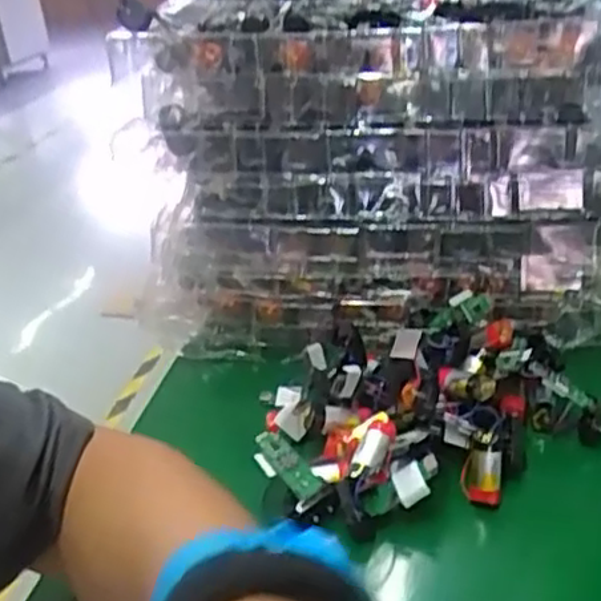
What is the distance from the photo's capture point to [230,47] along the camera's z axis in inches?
20.01

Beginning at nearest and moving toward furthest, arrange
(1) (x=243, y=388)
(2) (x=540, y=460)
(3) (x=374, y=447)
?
(3) (x=374, y=447) → (2) (x=540, y=460) → (1) (x=243, y=388)

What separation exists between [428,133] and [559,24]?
102 millimetres

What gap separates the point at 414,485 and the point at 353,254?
0.167 m

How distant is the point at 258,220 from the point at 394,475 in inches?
7.34

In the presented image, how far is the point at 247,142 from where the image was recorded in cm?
50.7

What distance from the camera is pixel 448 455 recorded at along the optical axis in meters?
0.442

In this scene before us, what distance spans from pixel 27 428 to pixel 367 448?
17.6 cm

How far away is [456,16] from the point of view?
48.9 cm

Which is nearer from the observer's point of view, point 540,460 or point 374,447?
point 374,447

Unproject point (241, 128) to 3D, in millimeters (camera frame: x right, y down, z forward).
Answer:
(-37, -107, 507)

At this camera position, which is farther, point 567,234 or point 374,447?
point 567,234

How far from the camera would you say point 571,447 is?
1.554ft

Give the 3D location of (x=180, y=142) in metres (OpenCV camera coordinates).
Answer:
(-0.077, -0.101, 0.527)

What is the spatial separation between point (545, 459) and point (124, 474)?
10.31 inches

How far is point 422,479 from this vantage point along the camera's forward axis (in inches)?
16.19

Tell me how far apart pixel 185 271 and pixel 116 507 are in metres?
0.281

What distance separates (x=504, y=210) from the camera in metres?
0.494

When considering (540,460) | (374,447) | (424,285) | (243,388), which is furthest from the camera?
(243,388)

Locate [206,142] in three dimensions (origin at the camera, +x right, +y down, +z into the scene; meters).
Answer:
(-0.061, -0.103, 0.535)

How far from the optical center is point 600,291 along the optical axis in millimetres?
521

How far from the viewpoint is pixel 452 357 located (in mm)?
494
